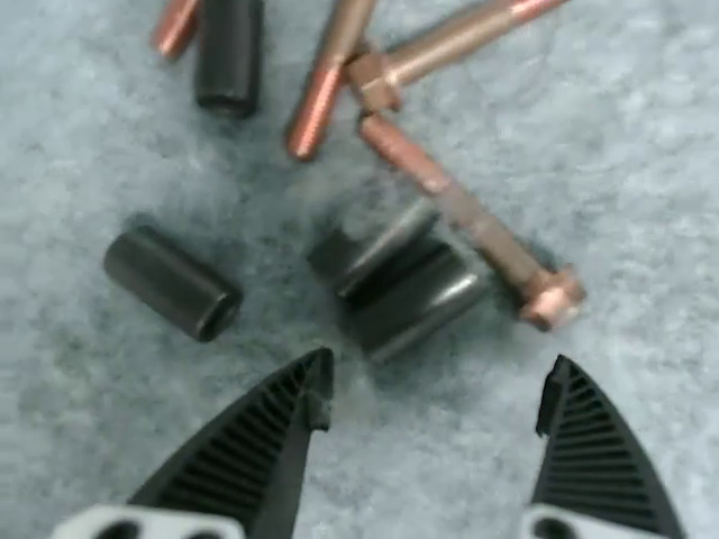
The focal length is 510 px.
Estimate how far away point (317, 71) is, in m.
0.141
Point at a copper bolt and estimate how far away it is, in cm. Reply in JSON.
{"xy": [472, 225], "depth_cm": 13.8}
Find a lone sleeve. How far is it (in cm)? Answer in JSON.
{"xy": [172, 284], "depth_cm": 13.4}
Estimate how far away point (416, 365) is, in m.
0.137
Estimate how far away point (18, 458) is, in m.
0.146
